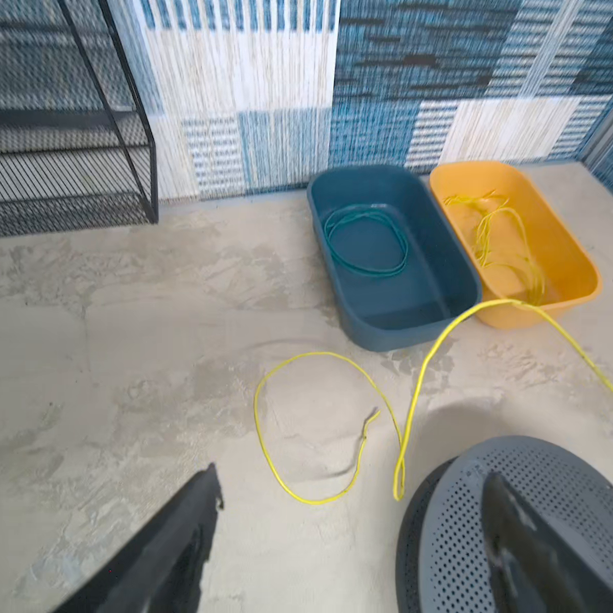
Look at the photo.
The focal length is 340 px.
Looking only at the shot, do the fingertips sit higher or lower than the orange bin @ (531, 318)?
Lower.
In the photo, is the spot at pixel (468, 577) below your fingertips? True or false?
True.
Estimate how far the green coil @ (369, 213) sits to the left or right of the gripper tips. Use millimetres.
Right 36 millimetres.
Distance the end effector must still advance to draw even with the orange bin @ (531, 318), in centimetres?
Around 29 centimetres.
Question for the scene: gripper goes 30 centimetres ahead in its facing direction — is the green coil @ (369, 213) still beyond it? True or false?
True.
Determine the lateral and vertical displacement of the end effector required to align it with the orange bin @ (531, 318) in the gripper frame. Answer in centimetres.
Right 22 centimetres and down 12 centimetres.
